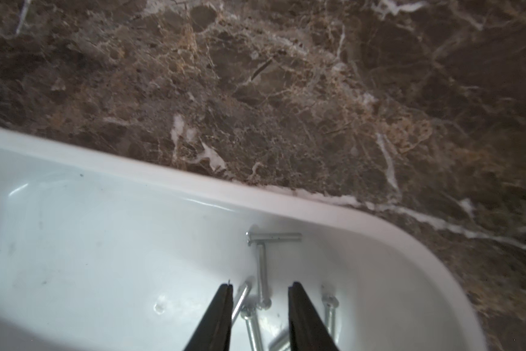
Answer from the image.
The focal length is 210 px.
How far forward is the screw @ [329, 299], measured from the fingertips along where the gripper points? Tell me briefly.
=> The axial distance from the jaws to the screw @ [329, 299] is 17 mm.
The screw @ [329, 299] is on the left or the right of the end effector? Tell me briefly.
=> To line up with the screw @ [329, 299], the gripper must shift right.
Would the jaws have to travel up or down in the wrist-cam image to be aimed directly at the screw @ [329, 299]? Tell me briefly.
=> To point right at the screw @ [329, 299], the image-frame shift for the gripper is down.
